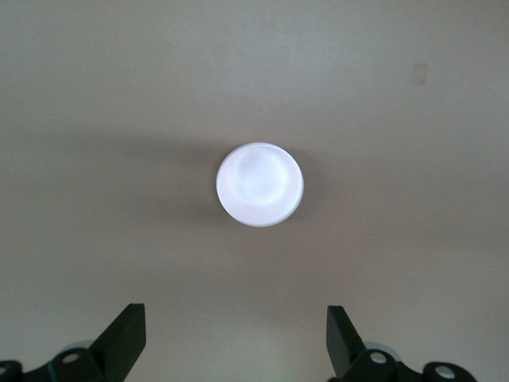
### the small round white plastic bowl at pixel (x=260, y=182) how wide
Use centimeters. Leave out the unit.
12.7

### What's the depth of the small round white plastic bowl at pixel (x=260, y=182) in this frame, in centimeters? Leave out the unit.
47.0

